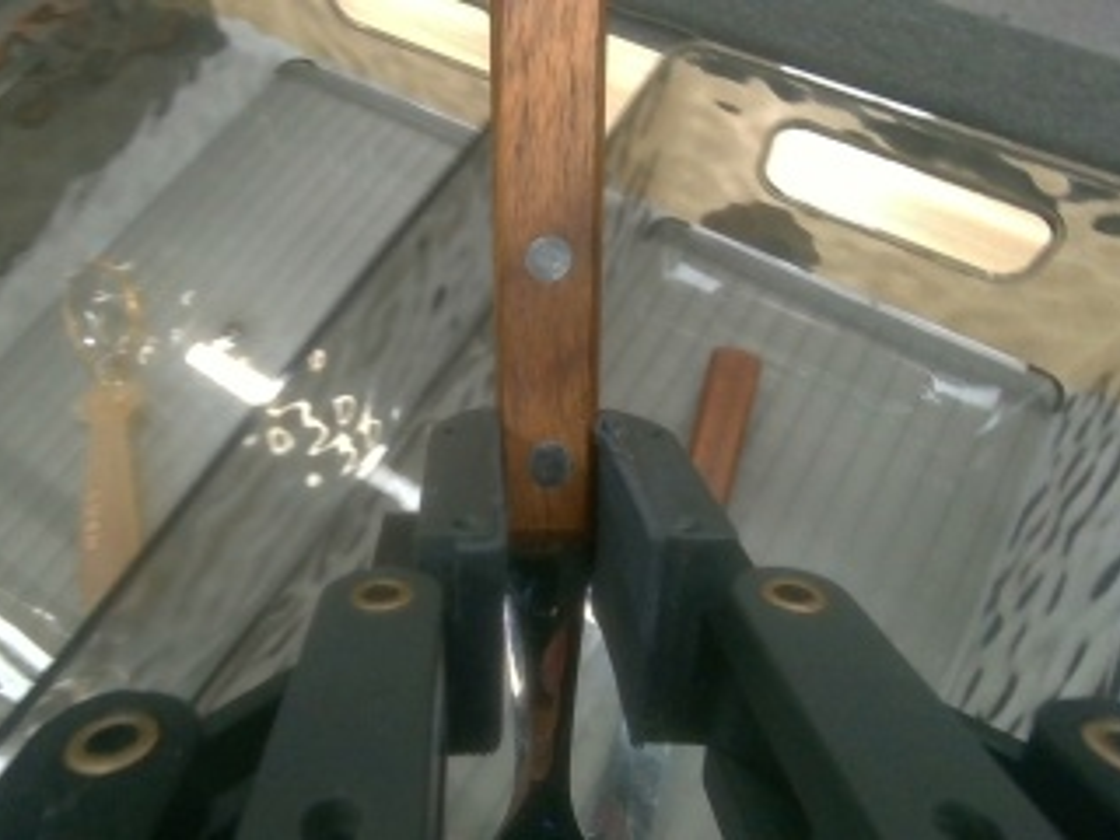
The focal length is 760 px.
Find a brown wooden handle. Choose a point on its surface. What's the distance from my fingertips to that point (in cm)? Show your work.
Where the fingertips would meet: pixel (538, 464), depth ~ 11.2 cm
Brown wooden handle: pixel (568, 215), depth ~ 8.3 cm
Ahead = object depth - fingertip depth = 8.3 - 11.2 = -2.9 cm
Right of the fingertips ~ 0.1 cm
Down from the fingertips ~ -2.9 cm
Straight-line distance = sqrt(ahead**2 + right**2 + down**2) = sqrt((-2.9)**2 + 0.1**2 + (-2.9)**2) = 4.1 cm
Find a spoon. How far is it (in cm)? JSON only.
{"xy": [99, 302], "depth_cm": 29.4}
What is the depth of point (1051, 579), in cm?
19.1
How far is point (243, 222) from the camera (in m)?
0.307
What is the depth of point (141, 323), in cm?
28.9
